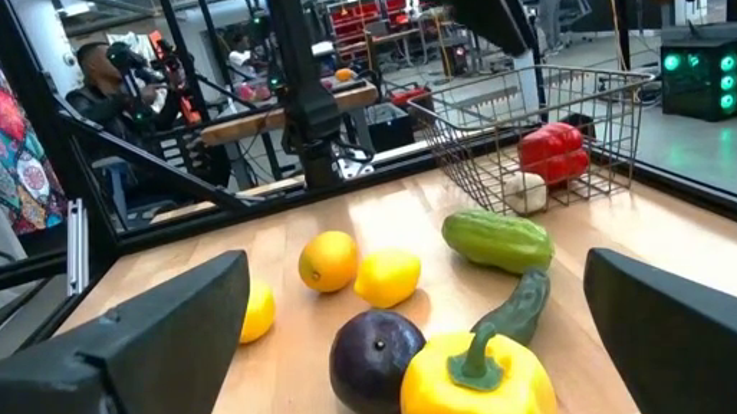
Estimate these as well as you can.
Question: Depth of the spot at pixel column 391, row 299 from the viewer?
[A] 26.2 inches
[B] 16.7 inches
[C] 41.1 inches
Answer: [B] 16.7 inches

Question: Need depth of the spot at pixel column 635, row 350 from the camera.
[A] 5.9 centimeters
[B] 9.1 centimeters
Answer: [B] 9.1 centimeters

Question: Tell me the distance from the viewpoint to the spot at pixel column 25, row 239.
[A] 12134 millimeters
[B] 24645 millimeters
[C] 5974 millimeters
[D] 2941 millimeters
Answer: [D] 2941 millimeters

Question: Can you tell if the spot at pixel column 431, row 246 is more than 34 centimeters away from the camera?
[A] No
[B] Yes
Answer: [B] Yes

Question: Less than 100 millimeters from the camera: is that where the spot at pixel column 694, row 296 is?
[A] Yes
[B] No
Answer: [A] Yes

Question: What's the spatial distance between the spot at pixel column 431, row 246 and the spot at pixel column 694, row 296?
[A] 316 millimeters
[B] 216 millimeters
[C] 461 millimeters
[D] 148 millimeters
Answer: [C] 461 millimeters

